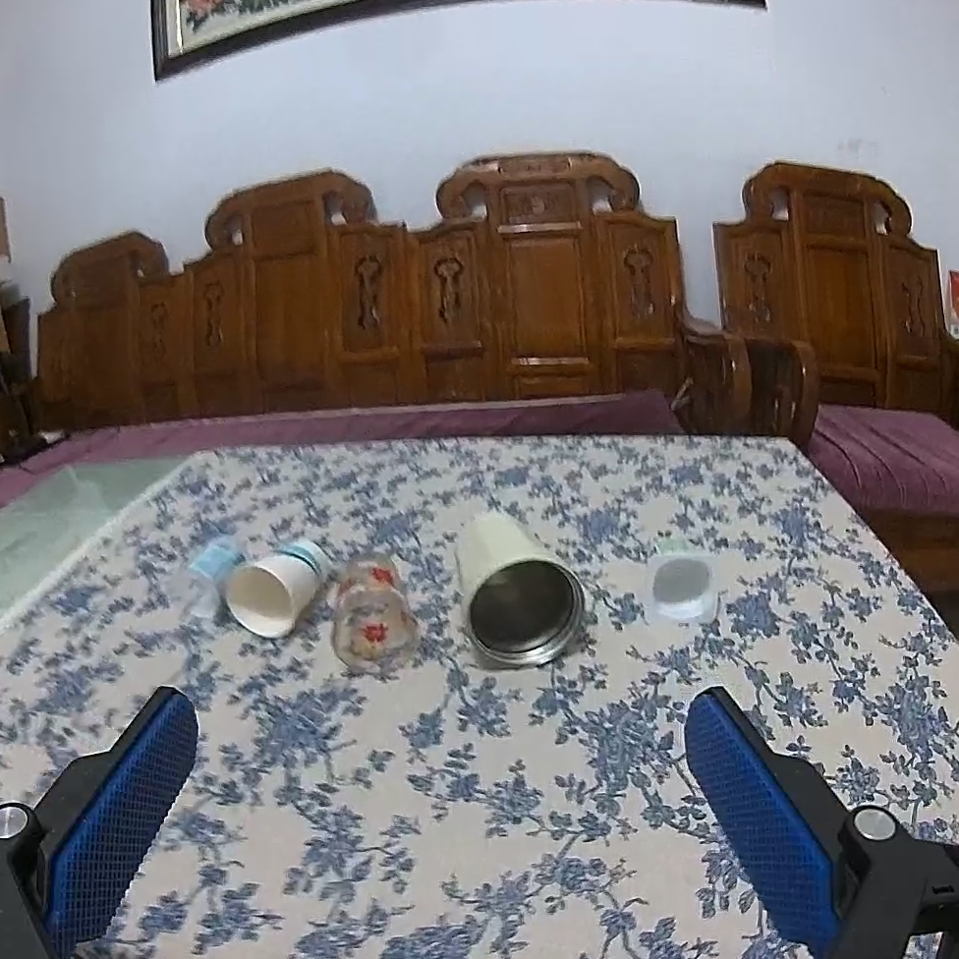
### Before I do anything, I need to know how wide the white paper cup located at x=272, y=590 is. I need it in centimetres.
Just about 6 cm.

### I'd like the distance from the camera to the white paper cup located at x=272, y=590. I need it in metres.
I'd estimate 0.50 m.

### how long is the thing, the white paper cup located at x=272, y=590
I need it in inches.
I'd say 4 in.

